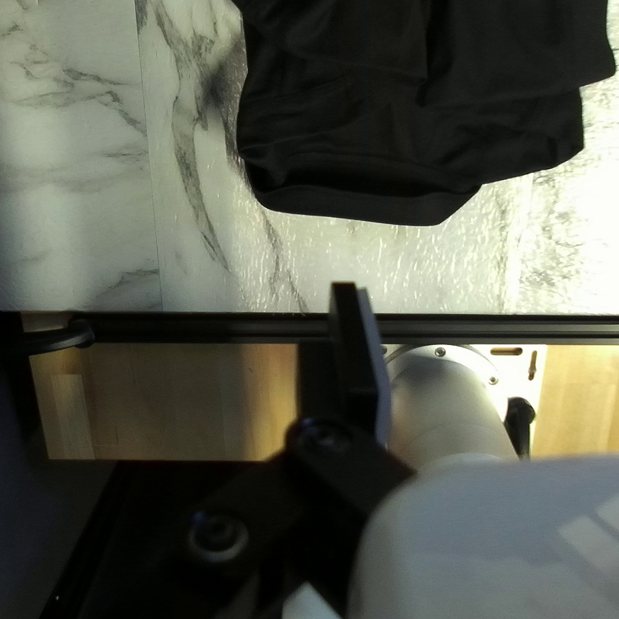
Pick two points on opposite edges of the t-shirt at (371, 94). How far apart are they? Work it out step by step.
True size ~ 24.8 cm
Edge pixels: (241, 94), (579, 94)
Apparent size = 579 - 241 = 338 px
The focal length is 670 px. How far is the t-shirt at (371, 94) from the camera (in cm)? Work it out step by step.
Depth = focal length * true size / apparent size = 670 * 24.8 / 338 = 49.2 cm
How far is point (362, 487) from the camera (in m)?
0.092
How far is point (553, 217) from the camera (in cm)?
54.5
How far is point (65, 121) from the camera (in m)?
0.540
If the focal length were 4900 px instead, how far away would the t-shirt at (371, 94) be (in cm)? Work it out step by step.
Depth = focal length * true size / apparent size = 4900 * 24.8 / 338 = 359.5 cm
